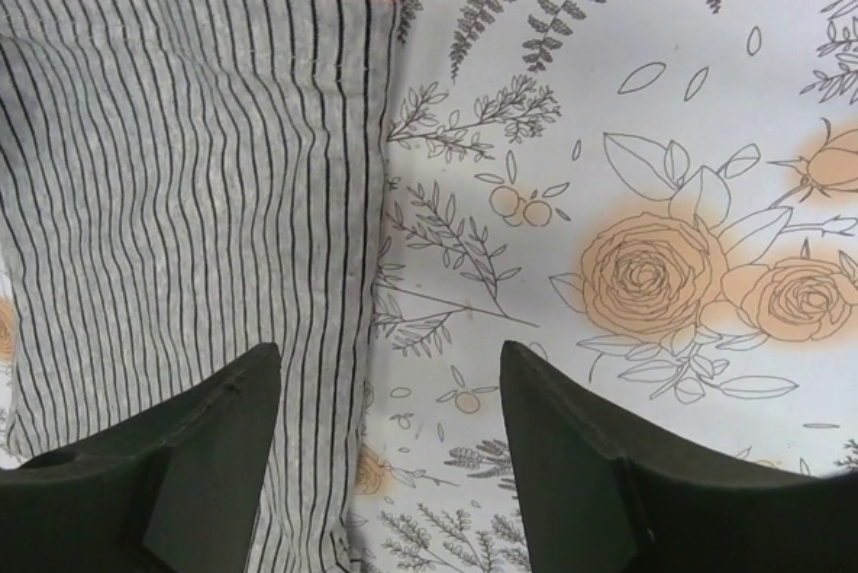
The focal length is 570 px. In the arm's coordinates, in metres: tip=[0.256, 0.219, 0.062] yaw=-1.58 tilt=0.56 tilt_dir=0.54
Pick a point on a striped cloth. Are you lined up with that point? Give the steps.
Striped cloth: pixel (183, 112)
Where the gripper would land: (437, 284)
Error right in the picture ≈ -0.091 m
Error up in the picture ≈ 0.053 m
Picture right, in the arm's axes = (cos(yaw), sin(yaw)) = (cos(-1.58), sin(-1.58)) = (-0.009, -1.000)
Picture up, in the arm's axes = (-sin(yaw), cos(yaw)) = (1.000, -0.009)
Move = error right · picture right + error up · picture up = -0.091 · (-0.009, -1.000) + 0.053 · (1.000, -0.009) = (0.054, 0.091) m
Goal = tip + move = (0.256, 0.219) + (0.054, 0.091) = (0.310, 0.310) m
Length of the move = √(0.054² + 0.091²) = 0.106 m
Lined up (within 0.02 m)? 0.106 ≥ 0.02, so no
